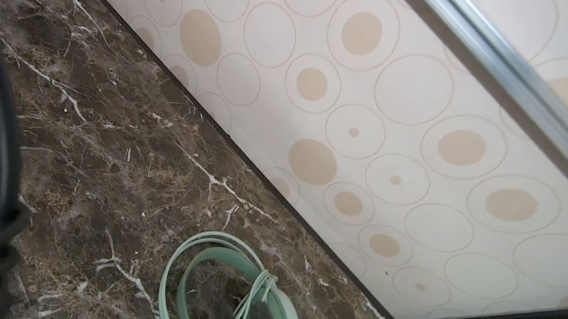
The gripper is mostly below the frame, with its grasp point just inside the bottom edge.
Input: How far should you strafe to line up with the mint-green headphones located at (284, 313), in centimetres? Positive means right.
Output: 5.9
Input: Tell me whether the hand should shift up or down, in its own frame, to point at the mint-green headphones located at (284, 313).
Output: down
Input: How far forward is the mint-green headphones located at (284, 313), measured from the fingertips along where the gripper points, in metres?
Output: 0.195
